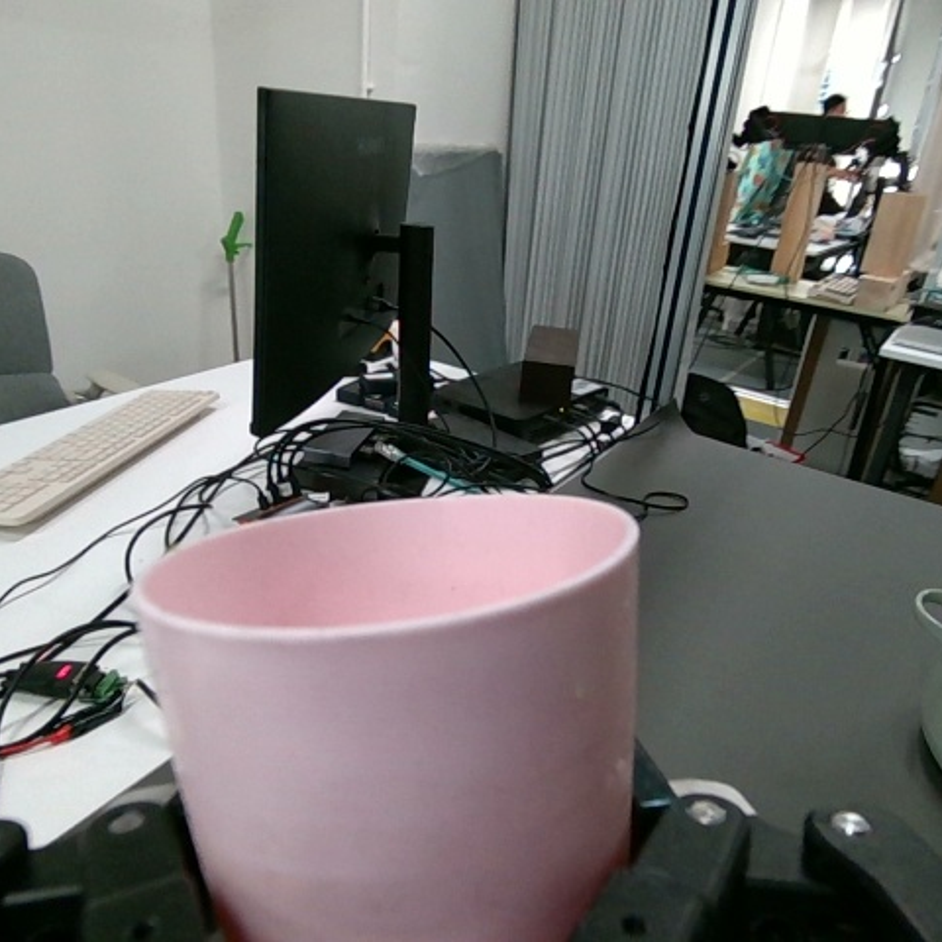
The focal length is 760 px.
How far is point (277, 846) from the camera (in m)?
0.089
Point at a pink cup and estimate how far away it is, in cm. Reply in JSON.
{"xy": [395, 738], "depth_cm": 8.2}
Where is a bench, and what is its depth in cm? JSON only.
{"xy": [780, 570], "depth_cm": 89.7}
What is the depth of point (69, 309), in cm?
223.7
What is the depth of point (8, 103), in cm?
195.1
